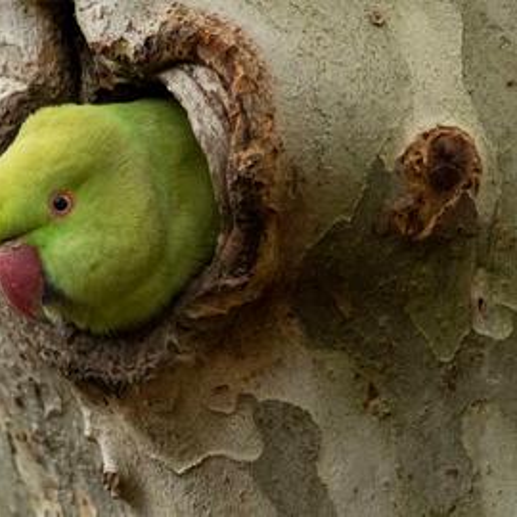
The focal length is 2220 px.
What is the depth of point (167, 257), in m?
0.634
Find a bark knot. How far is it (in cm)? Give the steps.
Location: (439, 184)
Endpoints: (426, 238), (450, 127)
Size in pixels = sqrt((450 - 426)^2 + (238 - 127)^2) = 114 px
Real size ≈ 3.1 cm
Depth = focal length * real size / size in pixels = 2220 * 3.1 / 114 = 60.4 cm
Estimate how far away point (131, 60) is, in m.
0.631
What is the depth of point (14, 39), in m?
0.667
